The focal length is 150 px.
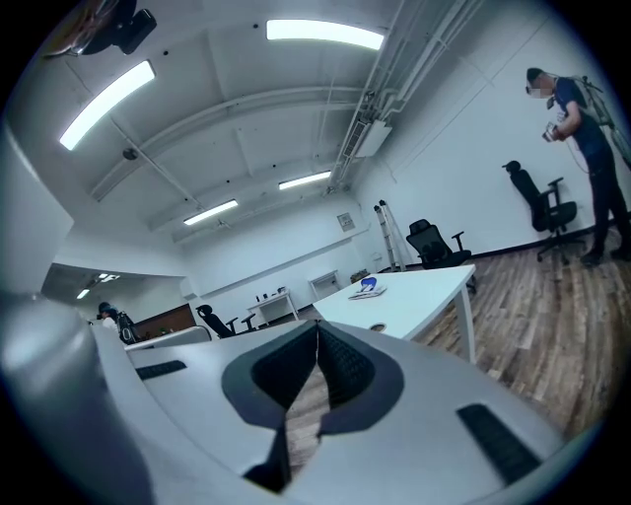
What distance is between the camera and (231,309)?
3.63 metres

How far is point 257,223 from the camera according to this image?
404.6 cm

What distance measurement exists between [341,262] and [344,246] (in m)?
0.51

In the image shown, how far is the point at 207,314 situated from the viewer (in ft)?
5.24

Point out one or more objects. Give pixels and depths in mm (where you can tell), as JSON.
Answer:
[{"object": "pack", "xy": [367, 287], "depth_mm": 815}, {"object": "person", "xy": [583, 139]}]

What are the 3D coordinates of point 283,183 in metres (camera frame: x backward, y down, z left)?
(-2.793, -1.297, 0.678)

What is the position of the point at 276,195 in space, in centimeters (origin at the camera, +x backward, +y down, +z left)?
(-384.0, -144.5, 111.1)

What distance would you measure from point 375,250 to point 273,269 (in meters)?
3.08

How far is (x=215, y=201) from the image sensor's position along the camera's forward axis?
280.8 cm

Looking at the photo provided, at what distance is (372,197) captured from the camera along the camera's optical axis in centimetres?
387.1

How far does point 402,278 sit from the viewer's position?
784 millimetres

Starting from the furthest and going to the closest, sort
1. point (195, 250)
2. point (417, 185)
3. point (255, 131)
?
1. point (195, 250)
2. point (417, 185)
3. point (255, 131)

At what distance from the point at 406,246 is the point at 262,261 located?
12.294ft

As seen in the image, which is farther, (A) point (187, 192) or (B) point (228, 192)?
(B) point (228, 192)

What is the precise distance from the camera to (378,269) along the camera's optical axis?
4.39 meters

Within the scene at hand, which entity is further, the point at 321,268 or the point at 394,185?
the point at 321,268

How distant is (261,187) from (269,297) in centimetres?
277.6

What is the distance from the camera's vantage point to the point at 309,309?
3811 mm
